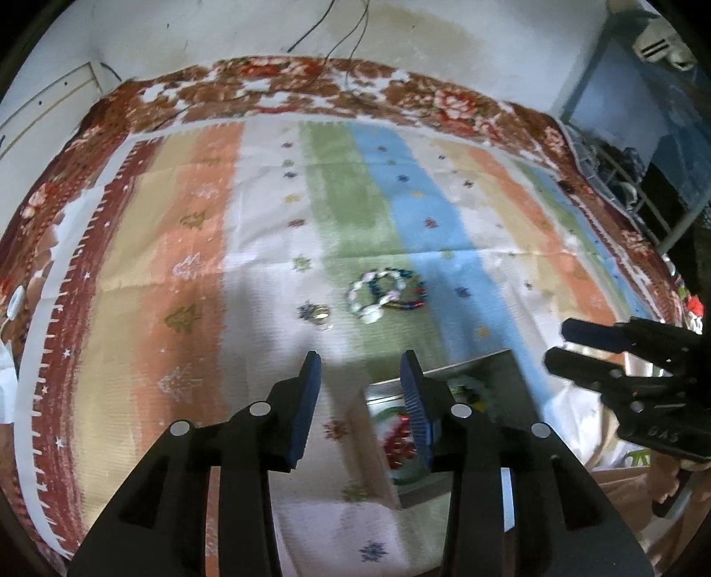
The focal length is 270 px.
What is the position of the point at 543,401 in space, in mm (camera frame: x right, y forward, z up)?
(217, 252, -128)

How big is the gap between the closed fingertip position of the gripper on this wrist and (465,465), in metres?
0.080

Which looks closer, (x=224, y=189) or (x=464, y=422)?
(x=464, y=422)

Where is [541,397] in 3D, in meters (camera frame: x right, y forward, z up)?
(0.215, 0.254, -0.124)

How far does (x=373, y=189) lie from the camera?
40.1 centimetres

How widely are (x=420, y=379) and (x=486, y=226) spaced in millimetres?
397

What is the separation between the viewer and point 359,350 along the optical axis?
25.9cm

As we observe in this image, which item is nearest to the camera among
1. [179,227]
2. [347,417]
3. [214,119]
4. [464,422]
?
[464,422]

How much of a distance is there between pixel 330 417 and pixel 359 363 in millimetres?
60

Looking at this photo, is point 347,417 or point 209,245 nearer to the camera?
point 347,417

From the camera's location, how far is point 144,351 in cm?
19.8

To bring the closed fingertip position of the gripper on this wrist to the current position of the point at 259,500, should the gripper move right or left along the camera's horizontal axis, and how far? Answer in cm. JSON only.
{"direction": "left", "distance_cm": 2.2}

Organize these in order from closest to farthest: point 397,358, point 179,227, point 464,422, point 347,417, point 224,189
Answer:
point 464,422 → point 347,417 → point 397,358 → point 179,227 → point 224,189

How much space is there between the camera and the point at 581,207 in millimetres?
669

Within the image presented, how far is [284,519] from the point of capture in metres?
0.148

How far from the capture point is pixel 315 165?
1.353 feet

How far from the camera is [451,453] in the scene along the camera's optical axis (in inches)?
2.53

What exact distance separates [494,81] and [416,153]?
83.3cm

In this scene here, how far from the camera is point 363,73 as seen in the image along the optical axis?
2.293 feet

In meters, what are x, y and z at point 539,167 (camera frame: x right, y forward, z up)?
(0.643, 0.752, 0.450)

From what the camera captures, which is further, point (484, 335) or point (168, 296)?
point (484, 335)

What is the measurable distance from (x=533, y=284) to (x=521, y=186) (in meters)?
0.354

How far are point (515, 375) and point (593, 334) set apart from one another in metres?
0.088

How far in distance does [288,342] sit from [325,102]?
2.153ft

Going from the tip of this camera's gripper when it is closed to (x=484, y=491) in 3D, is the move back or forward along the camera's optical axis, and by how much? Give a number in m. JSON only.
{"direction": "back", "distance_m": 0.084}

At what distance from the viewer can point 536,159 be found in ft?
2.613

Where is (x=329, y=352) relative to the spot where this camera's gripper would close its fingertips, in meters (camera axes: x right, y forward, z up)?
(-0.028, 0.119, -0.021)
